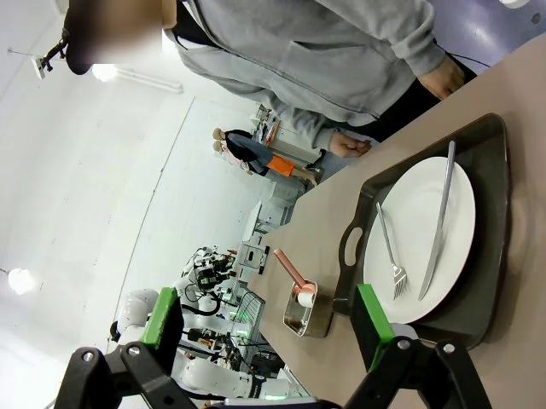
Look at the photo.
1. Estimate the depth separation of point (x=138, y=196) relative to point (x=264, y=366).
[a] 260 centimeters
[b] 384 centimeters
a
2. Estimate the depth separation of point (x=16, y=199) relative to point (x=519, y=208).
[a] 1451 centimeters
[b] 360 centimeters
[c] 723 centimeters
b
3. Estimate the depth separation of point (x=182, y=139) relative to point (x=491, y=354).
[a] 471 centimeters
[b] 68 centimeters
[c] 130 centimeters
[d] 247 centimeters
a
